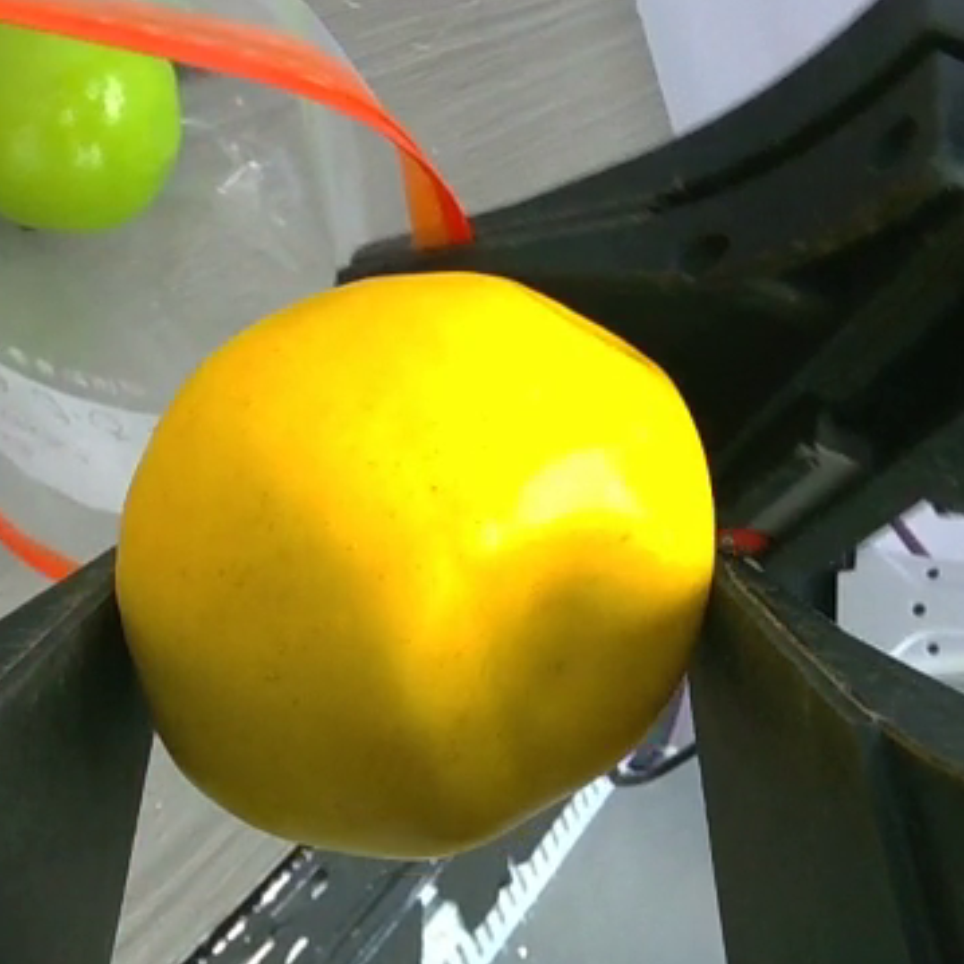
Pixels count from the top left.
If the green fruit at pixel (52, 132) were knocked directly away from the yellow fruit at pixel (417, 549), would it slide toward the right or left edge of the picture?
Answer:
left
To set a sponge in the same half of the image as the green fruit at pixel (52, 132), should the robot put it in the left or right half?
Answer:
left
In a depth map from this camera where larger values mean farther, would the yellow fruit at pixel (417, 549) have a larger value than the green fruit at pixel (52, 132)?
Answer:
no
